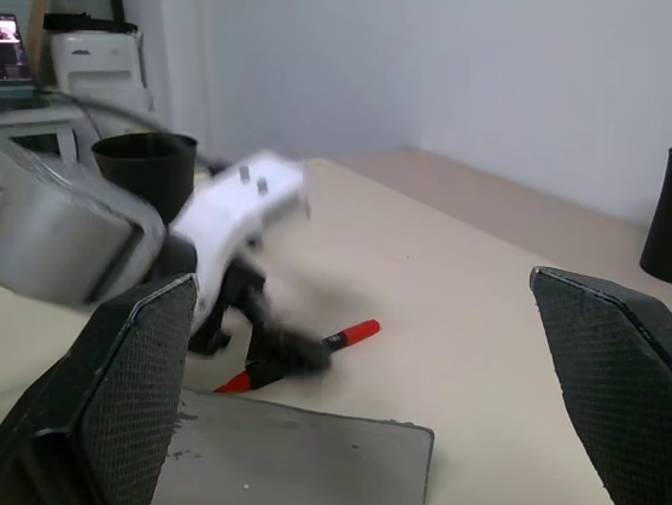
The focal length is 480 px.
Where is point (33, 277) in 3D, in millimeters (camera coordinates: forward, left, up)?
(186, 123, -10)

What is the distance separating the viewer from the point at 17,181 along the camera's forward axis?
173 mm

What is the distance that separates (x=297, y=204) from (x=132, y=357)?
0.732 ft

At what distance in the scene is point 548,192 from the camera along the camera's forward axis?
67.5cm

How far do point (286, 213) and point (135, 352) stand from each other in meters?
0.217

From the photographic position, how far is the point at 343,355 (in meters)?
0.327

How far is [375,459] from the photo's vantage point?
245 mm

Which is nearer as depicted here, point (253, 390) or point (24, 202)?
point (24, 202)

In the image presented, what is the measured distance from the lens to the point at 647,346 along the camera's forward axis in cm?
6.8

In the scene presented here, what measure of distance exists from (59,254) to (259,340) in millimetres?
146

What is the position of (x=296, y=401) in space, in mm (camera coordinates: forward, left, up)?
(284, 24, -90)

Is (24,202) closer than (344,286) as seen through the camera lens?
Yes

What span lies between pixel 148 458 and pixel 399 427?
0.216 meters

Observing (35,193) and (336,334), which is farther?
(336,334)

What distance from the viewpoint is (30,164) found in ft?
0.593

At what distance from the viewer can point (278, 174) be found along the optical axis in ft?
0.932

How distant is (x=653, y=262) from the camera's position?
483mm

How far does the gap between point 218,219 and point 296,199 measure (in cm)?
5.0

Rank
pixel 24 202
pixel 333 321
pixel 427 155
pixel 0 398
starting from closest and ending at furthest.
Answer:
pixel 24 202
pixel 0 398
pixel 333 321
pixel 427 155

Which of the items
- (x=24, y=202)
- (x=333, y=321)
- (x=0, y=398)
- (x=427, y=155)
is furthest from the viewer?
(x=427, y=155)

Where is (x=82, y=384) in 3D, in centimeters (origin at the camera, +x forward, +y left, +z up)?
(5.9, 3.2, -1.7)

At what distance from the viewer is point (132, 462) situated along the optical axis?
0.066m

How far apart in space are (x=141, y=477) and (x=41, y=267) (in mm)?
150
